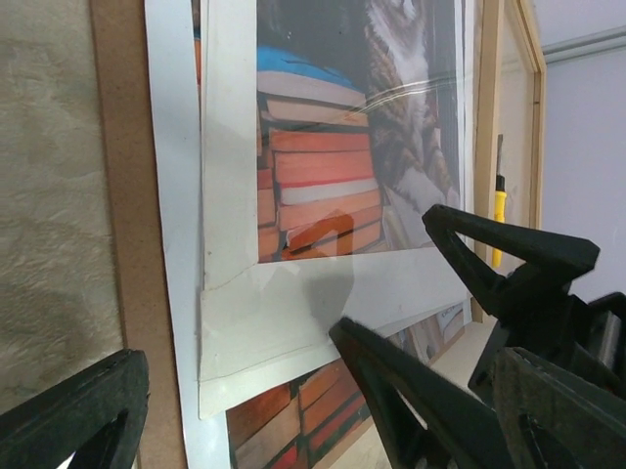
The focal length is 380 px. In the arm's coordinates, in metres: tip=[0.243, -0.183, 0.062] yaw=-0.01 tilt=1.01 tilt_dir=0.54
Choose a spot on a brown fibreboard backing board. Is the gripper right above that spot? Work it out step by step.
Brown fibreboard backing board: at (118, 21)
Where the gripper would land: (197, 341)
Error right in the image: about -0.027 m
Error up in the image: about 0.094 m
Image right, in the arm's axes = (cos(yaw), sin(yaw)) = (cos(-0.01), sin(-0.01)) = (1.000, -0.010)
Image up, in the arm's axes = (-sin(yaw), cos(yaw)) = (0.010, 1.000)
Move = error right * image right + error up * image up = -0.027 * (1.000, -0.010) + 0.094 * (0.010, 1.000) = (-0.026, 0.094) m
New position = tip + move = (0.243, -0.183) + (-0.026, 0.094) = (0.217, -0.089) m
Distance to move = sqrt((-0.026)^2 + 0.094^2) = 0.098 m
Lined up (within 0.02 m)? 0.098 >= 0.02, so no
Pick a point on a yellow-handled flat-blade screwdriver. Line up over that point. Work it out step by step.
Yellow-handled flat-blade screwdriver: at (501, 194)
Where the gripper would land: (197, 341)
Error right in the image: about 0.364 m
Error up in the image: about 0.079 m
Image right, in the arm's axes = (cos(yaw), sin(yaw)) = (cos(-0.01), sin(-0.01)) = (1.000, -0.010)
Image up, in the arm's axes = (-sin(yaw), cos(yaw)) = (0.010, 1.000)
Move = error right * image right + error up * image up = 0.364 * (1.000, -0.010) + 0.079 * (0.010, 1.000) = (0.365, 0.075) m
New position = tip + move = (0.243, -0.183) + (0.365, 0.075) = (0.608, -0.108) m
Distance to move = sqrt(0.365^2 + 0.075^2) = 0.373 m
Lined up before moving (within 0.02 m)? 0.373 >= 0.02, so no
